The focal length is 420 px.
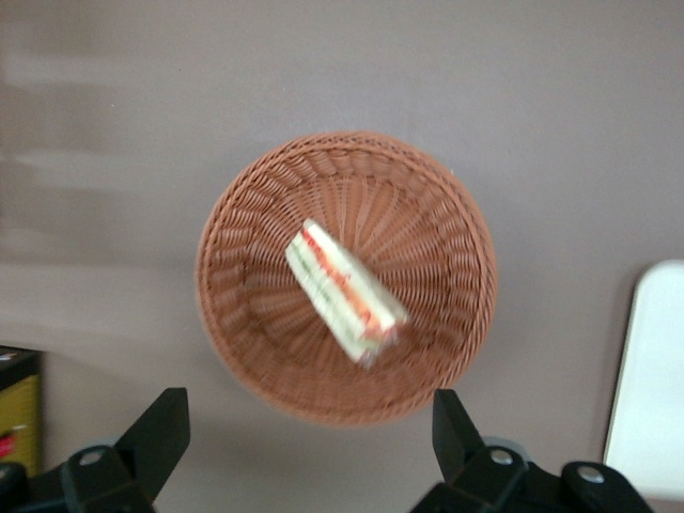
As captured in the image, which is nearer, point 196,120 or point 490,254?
point 490,254

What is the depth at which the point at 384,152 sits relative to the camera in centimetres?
37.6

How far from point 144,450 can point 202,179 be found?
374mm

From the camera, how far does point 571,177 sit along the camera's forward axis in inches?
16.93

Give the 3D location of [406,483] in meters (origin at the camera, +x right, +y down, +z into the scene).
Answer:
(0.074, 0.265, 0.494)

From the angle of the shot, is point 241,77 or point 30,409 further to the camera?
point 30,409

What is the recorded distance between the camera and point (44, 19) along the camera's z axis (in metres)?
0.43

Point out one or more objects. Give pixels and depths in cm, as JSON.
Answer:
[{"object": "sandwich", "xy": [344, 292], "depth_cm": 35.8}, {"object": "basket", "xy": [247, 214], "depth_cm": 42.0}]

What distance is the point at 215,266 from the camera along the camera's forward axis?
0.42m

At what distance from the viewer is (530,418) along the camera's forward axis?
0.47 m

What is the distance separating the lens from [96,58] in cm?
43.2

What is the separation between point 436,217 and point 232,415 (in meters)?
0.33

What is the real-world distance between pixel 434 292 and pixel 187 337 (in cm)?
28.4

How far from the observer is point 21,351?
0.47 meters

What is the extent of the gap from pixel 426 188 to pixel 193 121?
0.26 metres

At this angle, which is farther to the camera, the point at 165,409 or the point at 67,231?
the point at 67,231

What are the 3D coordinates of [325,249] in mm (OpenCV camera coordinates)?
(-18, -12, 388)

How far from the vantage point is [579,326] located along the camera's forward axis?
45.4 centimetres
